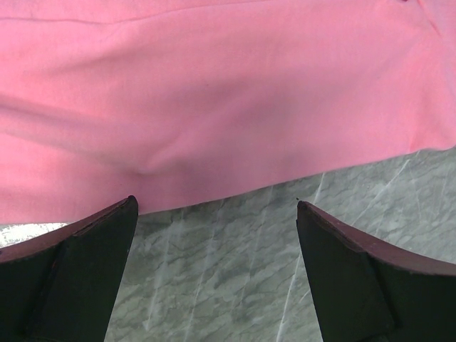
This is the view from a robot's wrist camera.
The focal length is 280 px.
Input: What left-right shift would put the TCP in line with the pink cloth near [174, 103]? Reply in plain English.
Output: Compared with the fingertips, the pink cloth near [174, 103] sits off to the side by 24 millimeters left.
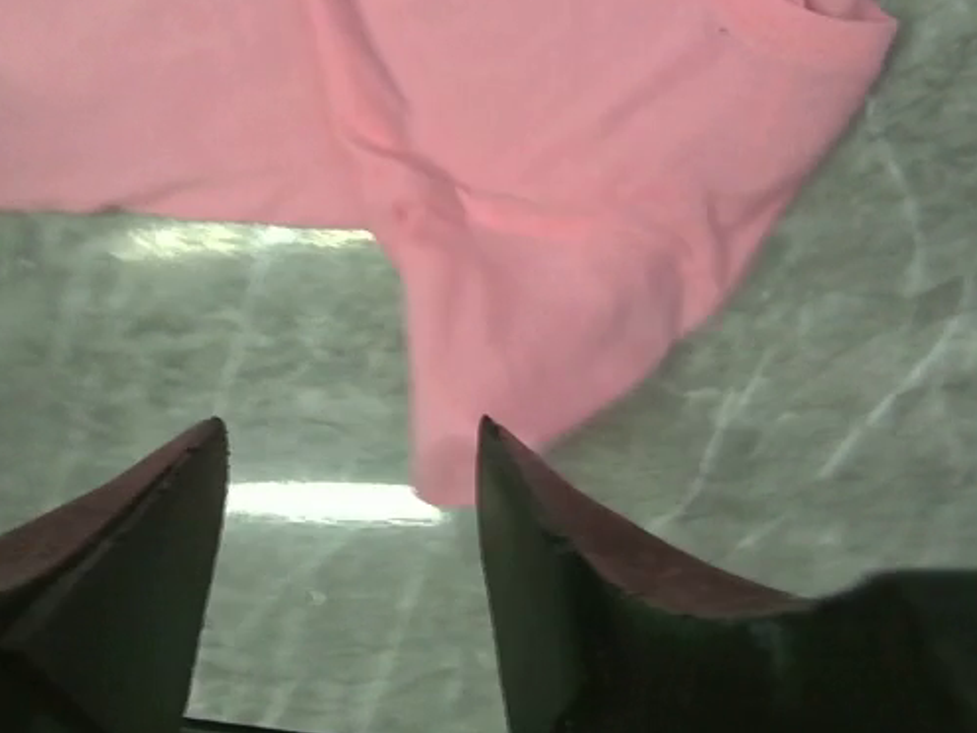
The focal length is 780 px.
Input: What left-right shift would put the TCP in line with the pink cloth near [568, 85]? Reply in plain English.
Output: Compared with the fingertips, the pink cloth near [568, 85] sits off to the side by 90 millimeters right.
